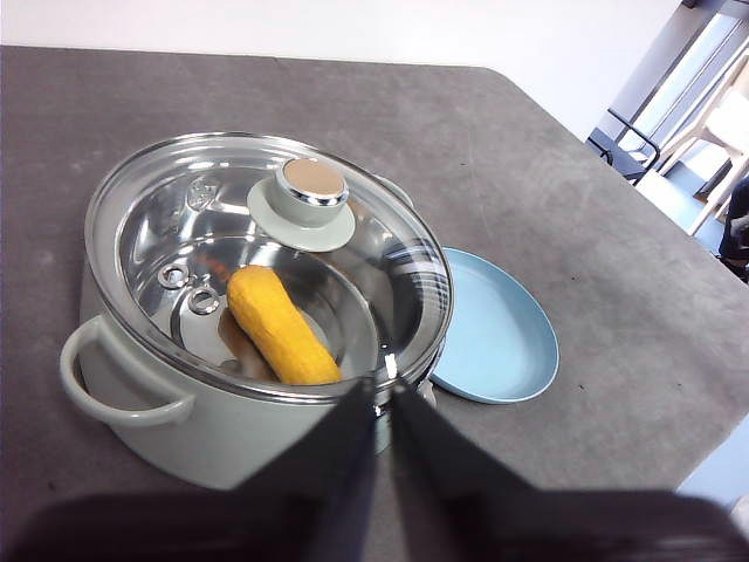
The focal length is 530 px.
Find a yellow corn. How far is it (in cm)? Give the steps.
Position in the image: (282, 326)
Edges: (256, 347), (304, 314)
Size in pixels = √((304 − 256)² + (347 − 314)²) = 58 px
Real size ≈ 4.0 cm
Distance = focal length × real size ÷ size in pixels = 530 × 4.0 ÷ 58 = 36.6 cm
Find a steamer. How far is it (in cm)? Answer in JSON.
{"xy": [235, 338], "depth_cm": 40.2}
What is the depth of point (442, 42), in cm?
102.4
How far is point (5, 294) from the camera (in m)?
0.416
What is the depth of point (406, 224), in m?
0.432
